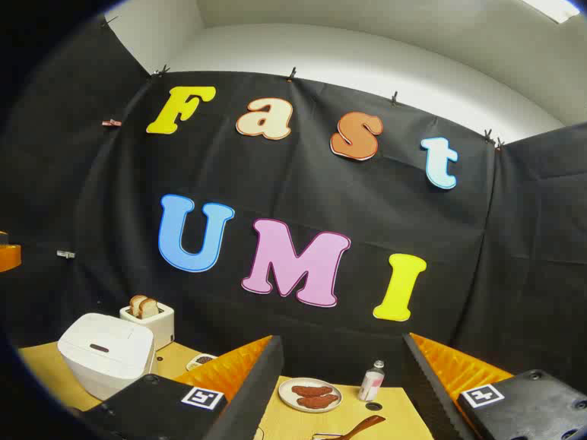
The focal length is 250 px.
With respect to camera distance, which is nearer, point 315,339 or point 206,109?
point 315,339

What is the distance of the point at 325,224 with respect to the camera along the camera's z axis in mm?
890

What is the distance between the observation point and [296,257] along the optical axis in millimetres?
875

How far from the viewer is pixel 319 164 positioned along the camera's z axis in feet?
3.073

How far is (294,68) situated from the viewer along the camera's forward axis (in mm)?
1080

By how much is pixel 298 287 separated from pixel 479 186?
96.5 cm

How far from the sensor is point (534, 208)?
23.77 inches

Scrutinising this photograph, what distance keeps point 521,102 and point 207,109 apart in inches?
88.82

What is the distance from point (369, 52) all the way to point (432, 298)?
5.412ft

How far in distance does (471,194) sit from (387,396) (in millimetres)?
1019

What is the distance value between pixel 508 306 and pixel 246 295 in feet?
3.283

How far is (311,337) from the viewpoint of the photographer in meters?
0.816

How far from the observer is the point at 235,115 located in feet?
3.270

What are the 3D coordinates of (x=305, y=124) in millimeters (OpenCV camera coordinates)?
(34, -465, 974)

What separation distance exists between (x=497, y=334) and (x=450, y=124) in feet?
3.752

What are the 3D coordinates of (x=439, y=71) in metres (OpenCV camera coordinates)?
(0.900, -1.178, 1.124)

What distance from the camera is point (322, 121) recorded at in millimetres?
986

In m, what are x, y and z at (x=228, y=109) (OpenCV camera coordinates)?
(-0.328, -0.578, 1.001)

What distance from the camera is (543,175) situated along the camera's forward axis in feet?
1.910

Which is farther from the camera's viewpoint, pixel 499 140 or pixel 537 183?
pixel 499 140
